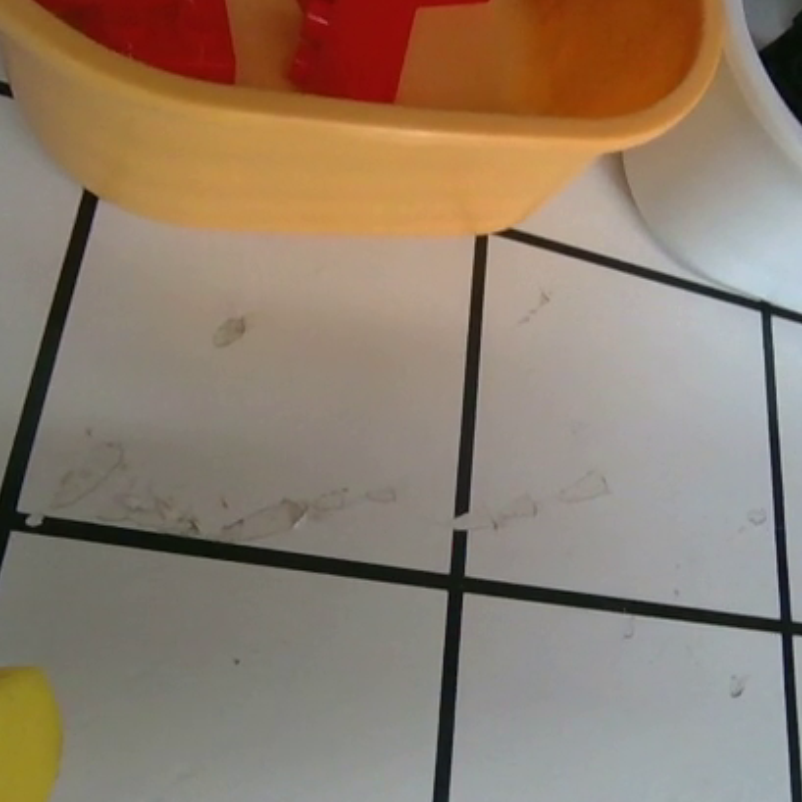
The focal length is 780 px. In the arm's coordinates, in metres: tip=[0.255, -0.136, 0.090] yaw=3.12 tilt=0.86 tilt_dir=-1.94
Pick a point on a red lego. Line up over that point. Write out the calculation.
Red lego: pixel (146, 2)
Where the gripper would land: (294, 698)
Gap right in the image: about -0.048 m
Gap up in the image: about 0.143 m
Image right, in the arm's axes = (cos(yaw), sin(yaw)) = (cos(3.12), sin(3.12)) = (-1.000, 0.022)
Image up, in the arm's axes = (-sin(yaw), cos(yaw)) = (-0.022, -1.000)
Move = gap right * image right + gap up * image up = -0.048 * (-1.000, 0.022) + 0.143 * (-0.022, -1.000) = (0.045, -0.144) m
New position = tip + move = (0.255, -0.136) + (0.045, -0.144) = (0.300, -0.280) m
Distance to move = sqrt(0.045^2 + (-0.144)^2) = 0.151 m
Lined up before the move (within 0.02 m)? 0.151 >= 0.02, so no
